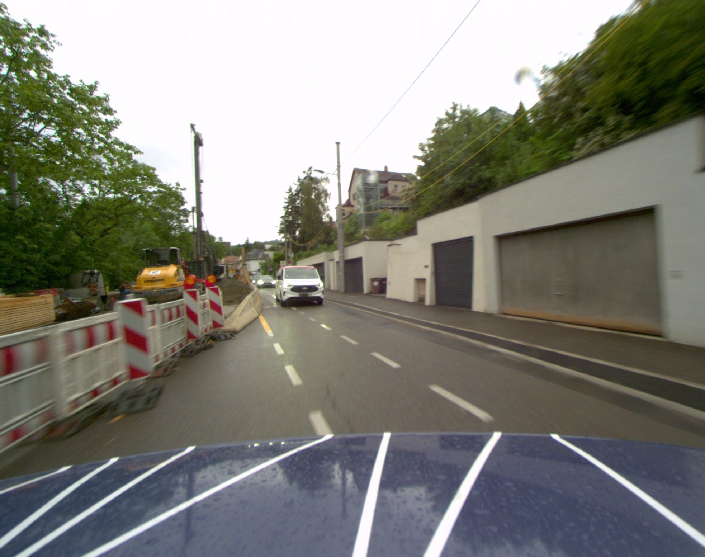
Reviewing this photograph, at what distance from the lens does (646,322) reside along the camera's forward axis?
17.0 feet

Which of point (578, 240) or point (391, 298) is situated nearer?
point (578, 240)

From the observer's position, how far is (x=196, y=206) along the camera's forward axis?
163 ft

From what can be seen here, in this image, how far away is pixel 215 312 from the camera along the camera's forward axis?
27.6ft

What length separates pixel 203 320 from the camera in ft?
25.8

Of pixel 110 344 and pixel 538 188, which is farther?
pixel 538 188

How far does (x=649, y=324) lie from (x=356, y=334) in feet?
20.1

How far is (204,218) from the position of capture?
50.1m

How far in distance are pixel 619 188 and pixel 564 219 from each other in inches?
48.9

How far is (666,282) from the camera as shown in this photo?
15.6ft

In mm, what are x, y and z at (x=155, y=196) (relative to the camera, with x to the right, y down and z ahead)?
(-14799, -6334, 26759)

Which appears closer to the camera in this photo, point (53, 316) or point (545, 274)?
point (545, 274)

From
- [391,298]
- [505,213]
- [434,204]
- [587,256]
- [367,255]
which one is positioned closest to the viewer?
[587,256]

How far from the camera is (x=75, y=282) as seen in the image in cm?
1930

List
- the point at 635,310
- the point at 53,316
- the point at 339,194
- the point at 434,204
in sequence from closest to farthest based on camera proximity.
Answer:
the point at 635,310 < the point at 53,316 < the point at 339,194 < the point at 434,204

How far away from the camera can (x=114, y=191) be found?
26576mm

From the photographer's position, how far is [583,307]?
6.40 m

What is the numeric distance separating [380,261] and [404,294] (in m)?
5.40

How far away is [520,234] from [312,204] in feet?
144

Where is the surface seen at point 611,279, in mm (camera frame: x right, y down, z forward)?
(5001, 17, 5757)

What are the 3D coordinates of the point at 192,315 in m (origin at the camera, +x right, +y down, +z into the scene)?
(-3.16, 0.73, 7.01)

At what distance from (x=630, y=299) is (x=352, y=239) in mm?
37410

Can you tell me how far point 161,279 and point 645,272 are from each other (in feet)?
57.7
